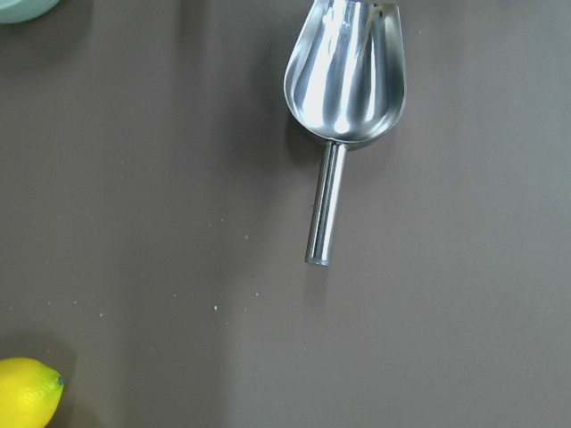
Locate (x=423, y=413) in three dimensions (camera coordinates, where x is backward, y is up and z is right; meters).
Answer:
(-0.355, -0.173, 0.118)

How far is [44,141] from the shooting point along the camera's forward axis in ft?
1.190

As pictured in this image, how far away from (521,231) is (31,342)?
0.438 m

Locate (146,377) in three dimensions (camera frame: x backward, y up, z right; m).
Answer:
(-0.352, -0.141, -0.120)

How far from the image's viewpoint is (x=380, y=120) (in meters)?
0.336

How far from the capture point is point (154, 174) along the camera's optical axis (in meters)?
0.363

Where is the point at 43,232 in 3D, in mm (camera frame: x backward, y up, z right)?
(-358, -17, -211)

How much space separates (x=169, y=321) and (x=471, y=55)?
1.180 feet

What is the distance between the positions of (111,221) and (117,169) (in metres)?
0.046

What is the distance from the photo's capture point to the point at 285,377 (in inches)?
13.97

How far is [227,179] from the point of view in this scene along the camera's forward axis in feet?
1.195

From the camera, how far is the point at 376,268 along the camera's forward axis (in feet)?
1.188

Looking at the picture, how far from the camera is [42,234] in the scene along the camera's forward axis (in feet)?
1.174

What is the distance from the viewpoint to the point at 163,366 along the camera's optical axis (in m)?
0.353

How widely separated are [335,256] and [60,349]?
0.818 feet

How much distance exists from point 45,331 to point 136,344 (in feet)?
0.261

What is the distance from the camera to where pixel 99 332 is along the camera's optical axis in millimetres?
354

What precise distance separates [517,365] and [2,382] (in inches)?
16.35
